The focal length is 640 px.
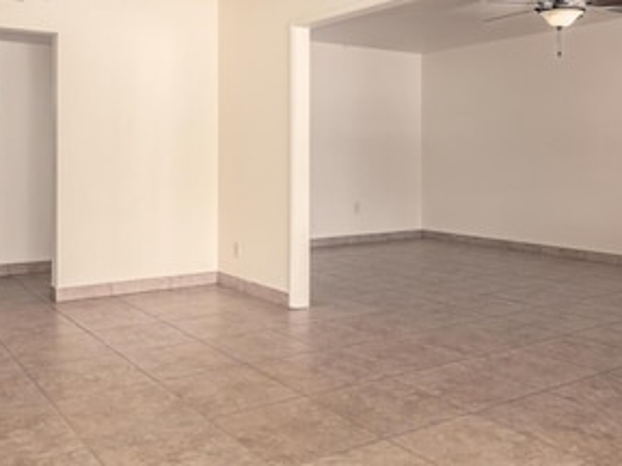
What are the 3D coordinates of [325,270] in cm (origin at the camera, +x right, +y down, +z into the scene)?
(11, 38, 711)

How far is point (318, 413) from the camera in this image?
10.5 feet

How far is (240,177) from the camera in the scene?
5.69 m

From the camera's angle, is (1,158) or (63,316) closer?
(63,316)

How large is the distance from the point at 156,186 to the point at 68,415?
2948 millimetres

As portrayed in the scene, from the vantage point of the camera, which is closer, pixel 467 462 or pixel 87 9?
pixel 467 462

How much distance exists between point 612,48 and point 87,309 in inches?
254

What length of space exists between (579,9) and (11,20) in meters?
4.75

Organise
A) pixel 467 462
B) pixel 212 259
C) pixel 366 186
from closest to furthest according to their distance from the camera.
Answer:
pixel 467 462 < pixel 212 259 < pixel 366 186

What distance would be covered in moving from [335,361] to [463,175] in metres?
6.07

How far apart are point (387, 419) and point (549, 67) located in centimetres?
648

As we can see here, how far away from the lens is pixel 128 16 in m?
5.29

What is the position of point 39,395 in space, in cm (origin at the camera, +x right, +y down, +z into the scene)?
(-138, 82, 323)

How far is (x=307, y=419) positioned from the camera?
3100 millimetres

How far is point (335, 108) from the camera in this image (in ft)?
29.1

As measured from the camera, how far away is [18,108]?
636cm

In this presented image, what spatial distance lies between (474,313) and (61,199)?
3451 mm

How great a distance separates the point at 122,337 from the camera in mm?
4300

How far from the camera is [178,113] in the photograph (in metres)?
5.70

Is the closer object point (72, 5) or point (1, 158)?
point (72, 5)

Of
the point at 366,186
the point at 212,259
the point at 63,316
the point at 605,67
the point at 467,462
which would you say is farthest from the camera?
the point at 366,186

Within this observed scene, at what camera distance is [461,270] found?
7309 mm

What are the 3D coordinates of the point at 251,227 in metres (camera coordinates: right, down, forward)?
(-0.54, -0.06, 5.62)
